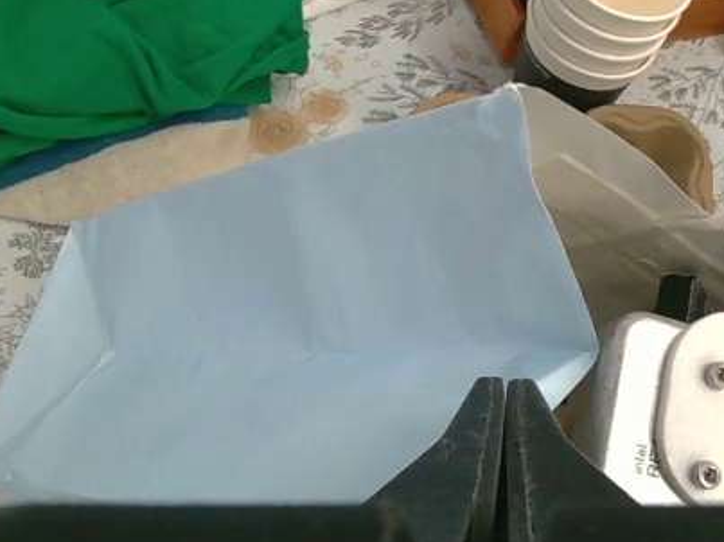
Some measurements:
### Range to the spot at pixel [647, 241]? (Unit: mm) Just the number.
198

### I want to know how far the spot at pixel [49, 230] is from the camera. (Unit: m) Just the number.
0.501

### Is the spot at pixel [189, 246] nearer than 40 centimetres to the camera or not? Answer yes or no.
yes

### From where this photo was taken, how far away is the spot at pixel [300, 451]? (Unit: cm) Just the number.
21.2

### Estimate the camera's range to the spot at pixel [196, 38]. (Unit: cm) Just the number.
47.3

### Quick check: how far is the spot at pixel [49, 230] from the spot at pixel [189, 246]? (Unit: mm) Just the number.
258

